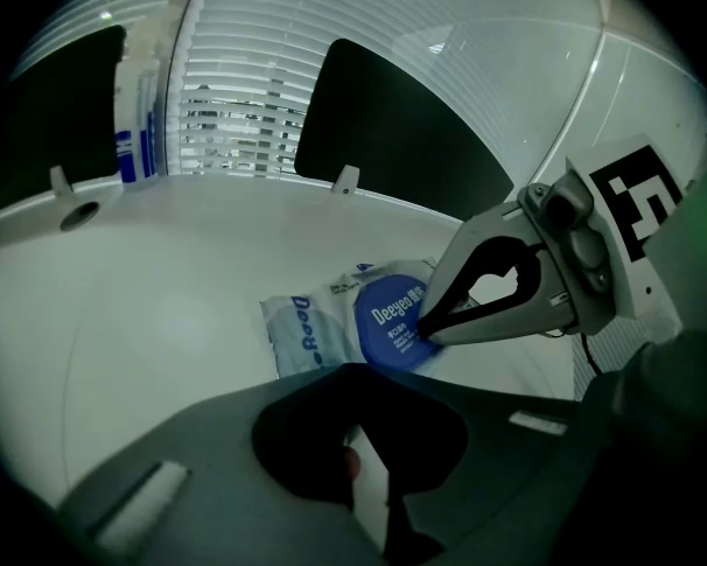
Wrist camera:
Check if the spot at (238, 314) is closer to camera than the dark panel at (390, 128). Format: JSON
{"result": true}
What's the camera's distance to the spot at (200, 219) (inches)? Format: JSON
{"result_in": 6.3}
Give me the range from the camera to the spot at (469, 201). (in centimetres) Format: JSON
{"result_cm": 47.0}
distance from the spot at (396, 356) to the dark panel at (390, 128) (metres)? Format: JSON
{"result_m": 0.358}
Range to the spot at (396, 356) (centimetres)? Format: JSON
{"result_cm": 11.1}
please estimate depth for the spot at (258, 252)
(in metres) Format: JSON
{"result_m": 0.160}
